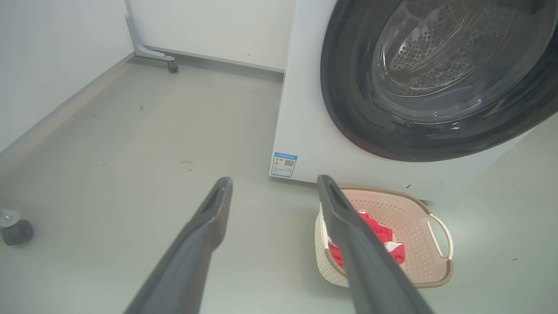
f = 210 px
measured depth of pixel column 161, row 243 (centimetres): 53.5
pixel column 479, row 85 to pixel column 374, row 73 straight line (centimetres): 20.5
distance from pixel column 332, row 267 to pixel column 161, row 243 (centimetres): 42.2
